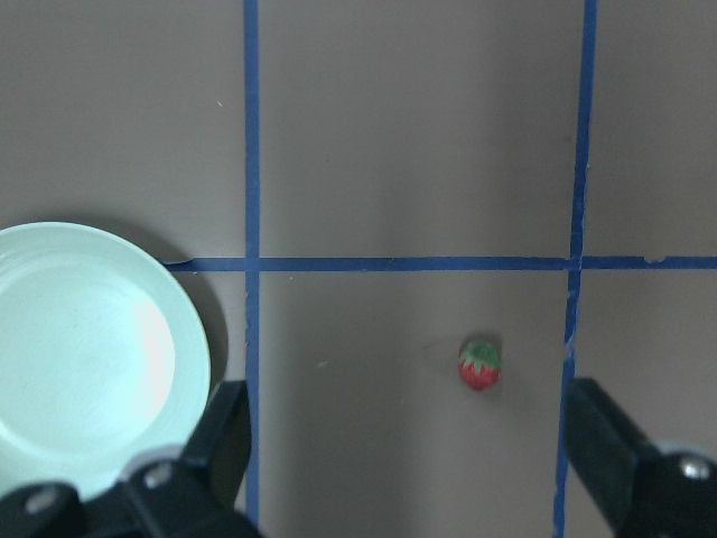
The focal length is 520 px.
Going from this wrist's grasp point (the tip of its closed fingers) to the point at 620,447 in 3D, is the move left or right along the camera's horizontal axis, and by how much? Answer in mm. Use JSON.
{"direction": "right", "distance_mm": 42}

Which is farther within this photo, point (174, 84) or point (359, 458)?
point (359, 458)

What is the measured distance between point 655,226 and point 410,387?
22.1 centimetres

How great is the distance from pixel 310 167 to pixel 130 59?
0.464 feet

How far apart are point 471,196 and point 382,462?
0.212 m

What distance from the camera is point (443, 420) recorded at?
1.315 feet

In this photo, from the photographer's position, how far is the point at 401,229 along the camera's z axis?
382 millimetres

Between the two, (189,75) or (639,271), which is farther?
(639,271)

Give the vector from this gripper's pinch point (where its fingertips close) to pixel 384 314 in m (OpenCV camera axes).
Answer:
(0.001, -0.004, 0.229)

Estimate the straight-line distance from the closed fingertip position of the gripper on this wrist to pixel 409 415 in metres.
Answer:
0.251

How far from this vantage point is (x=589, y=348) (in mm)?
402

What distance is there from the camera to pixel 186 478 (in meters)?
0.099

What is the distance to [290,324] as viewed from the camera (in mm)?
384

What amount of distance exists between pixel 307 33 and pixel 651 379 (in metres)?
0.366

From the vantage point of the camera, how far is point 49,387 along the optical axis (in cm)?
37.0

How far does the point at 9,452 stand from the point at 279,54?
33.8 cm

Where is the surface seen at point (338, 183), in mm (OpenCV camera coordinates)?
(-21, -60, 376)

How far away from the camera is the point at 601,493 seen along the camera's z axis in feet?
0.399

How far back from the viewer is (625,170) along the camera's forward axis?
389 mm

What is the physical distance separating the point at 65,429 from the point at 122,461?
46 millimetres

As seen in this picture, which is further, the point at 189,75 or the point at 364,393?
the point at 364,393

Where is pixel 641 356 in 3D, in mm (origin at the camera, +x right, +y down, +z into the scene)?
(213, 70, 406)

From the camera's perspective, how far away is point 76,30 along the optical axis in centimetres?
35.2

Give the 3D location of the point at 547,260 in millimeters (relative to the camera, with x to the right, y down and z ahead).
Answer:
(134, -5, 392)

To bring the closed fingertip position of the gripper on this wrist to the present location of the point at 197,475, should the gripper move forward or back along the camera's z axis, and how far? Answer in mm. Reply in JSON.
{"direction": "back", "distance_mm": 52}
